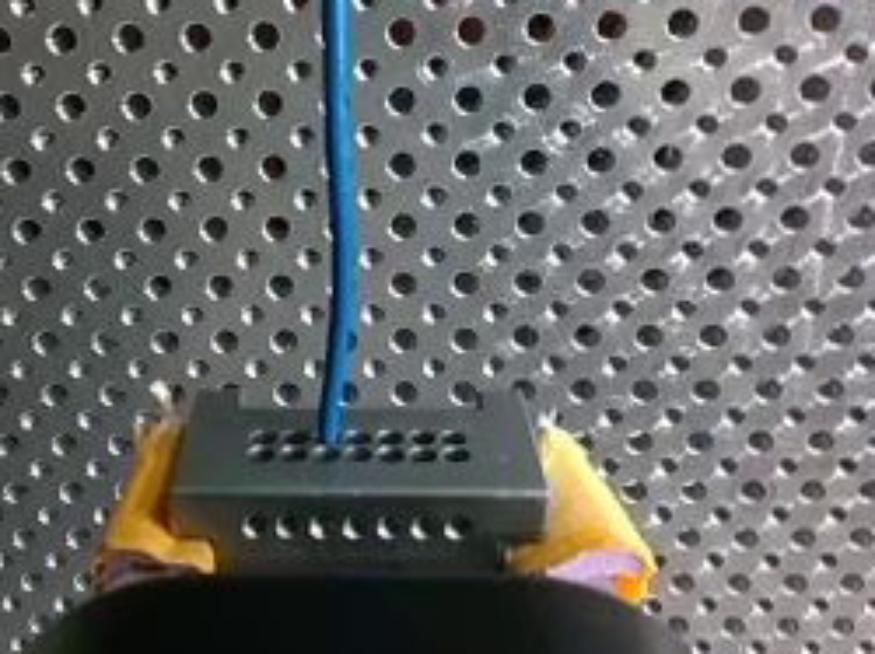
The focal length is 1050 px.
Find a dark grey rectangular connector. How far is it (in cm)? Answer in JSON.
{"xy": [414, 498], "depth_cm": 11.3}
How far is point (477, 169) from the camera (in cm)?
32.7
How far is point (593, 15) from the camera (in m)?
0.304
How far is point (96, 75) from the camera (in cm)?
31.9
